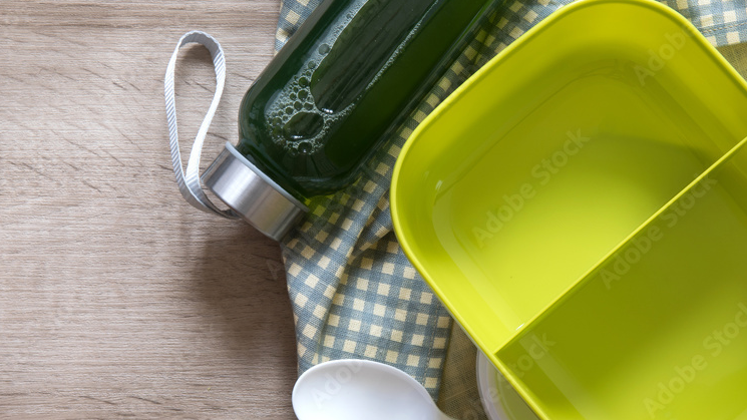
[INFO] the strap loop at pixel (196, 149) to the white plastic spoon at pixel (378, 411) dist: 13.9 centimetres.
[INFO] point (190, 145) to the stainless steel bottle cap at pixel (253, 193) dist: 5.3 centimetres.
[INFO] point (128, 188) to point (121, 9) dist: 8.4 centimetres.
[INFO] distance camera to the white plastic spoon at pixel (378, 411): 34.6 centimetres.
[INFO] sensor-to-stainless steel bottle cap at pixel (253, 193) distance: 33.9 centimetres.
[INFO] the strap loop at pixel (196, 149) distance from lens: 35.0 centimetres.
